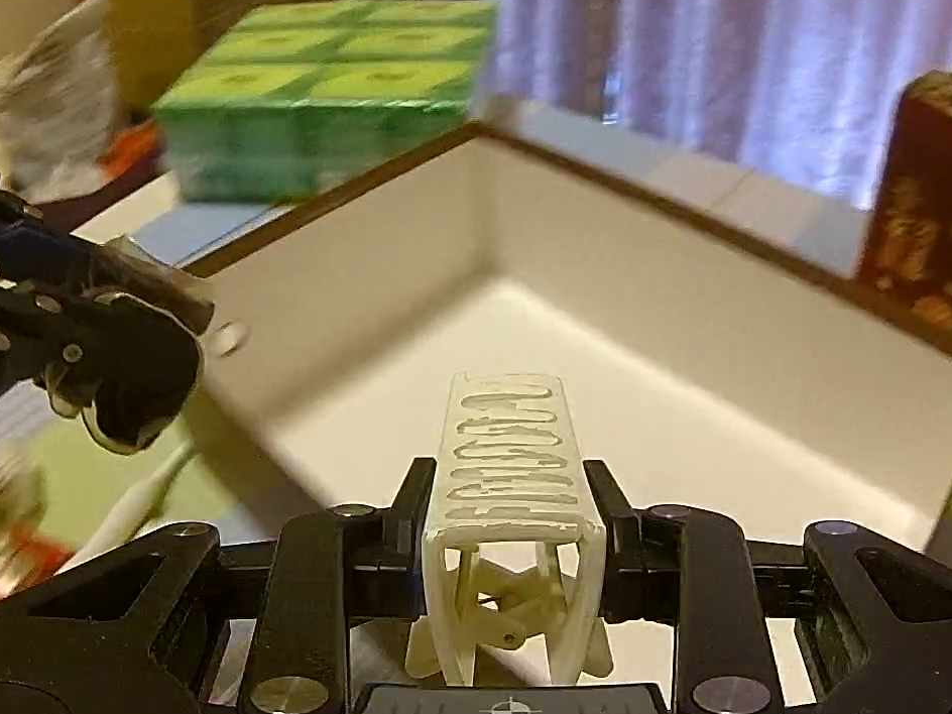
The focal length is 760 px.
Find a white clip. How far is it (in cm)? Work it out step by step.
Position in the image: (508, 480)
Edges: (424, 529), (604, 529)
Size in pixels = 604 - 424 = 180 px
Physical size ≈ 2.4 cm
Distance = focal length * physical size / size in pixels = 760 * 2.4 / 180 = 10.1 cm
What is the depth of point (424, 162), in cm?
44.7
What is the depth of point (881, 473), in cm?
36.9
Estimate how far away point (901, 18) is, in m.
1.194
